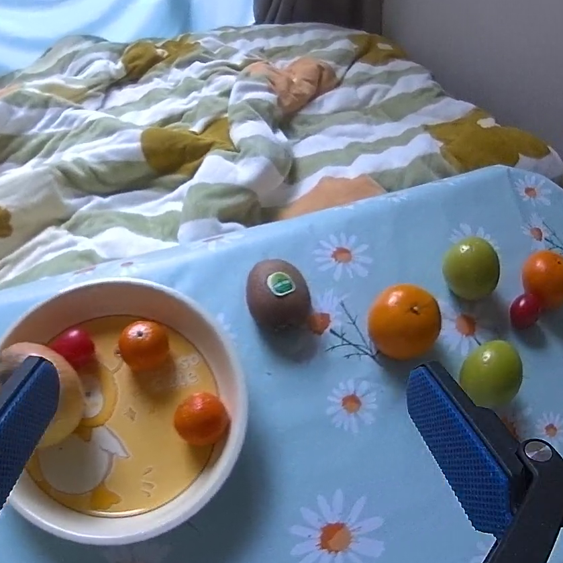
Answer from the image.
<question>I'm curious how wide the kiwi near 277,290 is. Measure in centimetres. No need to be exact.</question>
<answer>About 5 cm</answer>
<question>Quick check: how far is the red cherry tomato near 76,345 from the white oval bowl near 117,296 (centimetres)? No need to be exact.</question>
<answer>About 5 cm</answer>
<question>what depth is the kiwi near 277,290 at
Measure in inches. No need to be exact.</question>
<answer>About 12 in</answer>
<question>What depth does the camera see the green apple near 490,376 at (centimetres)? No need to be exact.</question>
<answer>About 24 cm</answer>
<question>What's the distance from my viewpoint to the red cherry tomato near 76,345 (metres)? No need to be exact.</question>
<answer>About 0.29 m</answer>
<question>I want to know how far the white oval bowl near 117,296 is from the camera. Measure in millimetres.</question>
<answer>About 322 mm</answer>
